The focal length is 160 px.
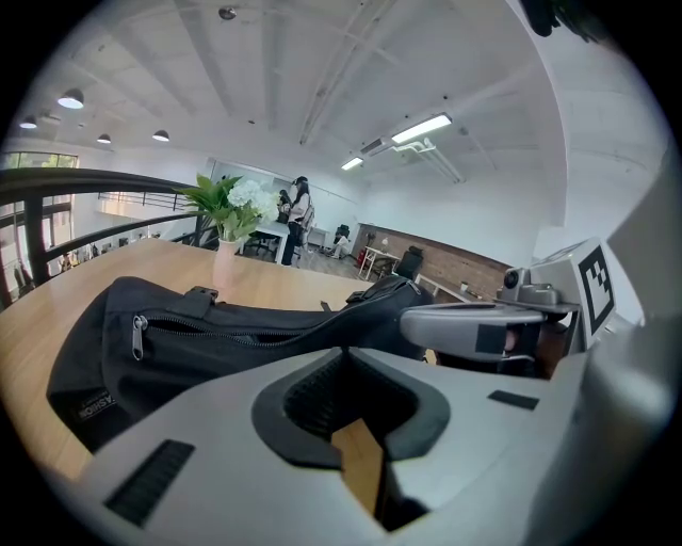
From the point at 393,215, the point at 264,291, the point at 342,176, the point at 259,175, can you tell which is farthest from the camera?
the point at 342,176

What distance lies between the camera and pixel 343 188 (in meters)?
5.307

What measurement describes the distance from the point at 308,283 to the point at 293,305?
188 mm

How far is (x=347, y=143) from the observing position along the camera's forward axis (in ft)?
12.551

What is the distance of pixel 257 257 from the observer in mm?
2827

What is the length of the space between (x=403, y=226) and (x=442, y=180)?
4.490ft

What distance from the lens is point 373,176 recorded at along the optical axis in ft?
16.388

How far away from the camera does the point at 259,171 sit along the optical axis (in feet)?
14.524

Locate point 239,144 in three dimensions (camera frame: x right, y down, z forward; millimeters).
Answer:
(-3174, -3947, 3728)

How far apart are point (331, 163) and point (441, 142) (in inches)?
148.66

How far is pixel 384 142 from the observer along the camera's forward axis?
2.494 meters

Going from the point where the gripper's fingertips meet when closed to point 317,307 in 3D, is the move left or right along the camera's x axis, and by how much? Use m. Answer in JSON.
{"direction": "left", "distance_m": 0.079}

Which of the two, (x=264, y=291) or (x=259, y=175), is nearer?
(x=264, y=291)

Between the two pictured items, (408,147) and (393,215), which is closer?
(408,147)

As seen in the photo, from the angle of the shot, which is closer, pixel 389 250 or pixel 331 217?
pixel 389 250

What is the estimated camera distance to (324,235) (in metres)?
5.626

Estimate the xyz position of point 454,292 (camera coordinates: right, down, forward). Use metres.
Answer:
(1.633, 0.310, 2.043)

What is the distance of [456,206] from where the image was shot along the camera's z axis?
2.553 meters

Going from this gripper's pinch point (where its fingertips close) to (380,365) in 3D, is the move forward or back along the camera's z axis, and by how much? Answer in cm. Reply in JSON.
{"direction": "back", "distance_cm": 2.7}

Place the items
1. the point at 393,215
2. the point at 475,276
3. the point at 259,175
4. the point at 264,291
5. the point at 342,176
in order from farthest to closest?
the point at 342,176 > the point at 259,175 > the point at 393,215 > the point at 475,276 > the point at 264,291

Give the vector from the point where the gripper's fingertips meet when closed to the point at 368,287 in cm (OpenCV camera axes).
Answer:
(12.5, 2.7, 68.4)

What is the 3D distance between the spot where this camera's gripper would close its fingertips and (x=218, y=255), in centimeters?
41.6

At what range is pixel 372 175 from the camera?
491.3 centimetres

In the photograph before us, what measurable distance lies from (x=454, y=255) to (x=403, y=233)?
143.1 cm

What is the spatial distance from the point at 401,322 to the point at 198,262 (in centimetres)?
62.8

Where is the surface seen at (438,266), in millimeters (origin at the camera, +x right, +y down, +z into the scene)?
(1875, -102, 2842)

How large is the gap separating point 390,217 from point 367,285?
3836mm
